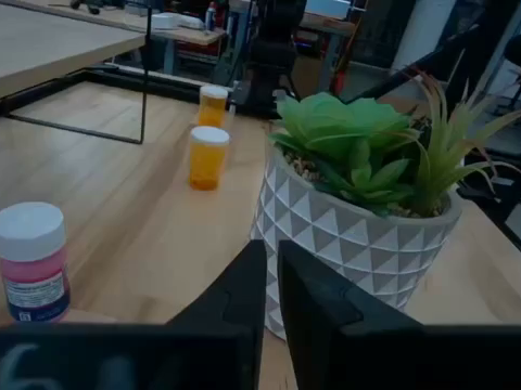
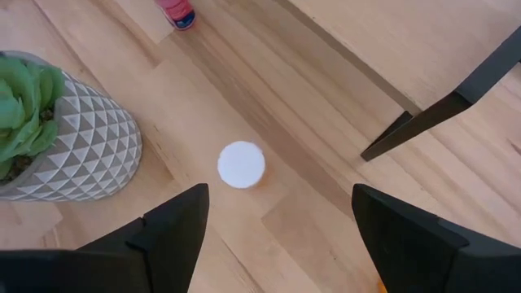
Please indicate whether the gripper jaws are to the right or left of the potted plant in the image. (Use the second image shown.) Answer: Right.
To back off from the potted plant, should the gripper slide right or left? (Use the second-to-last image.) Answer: Left.
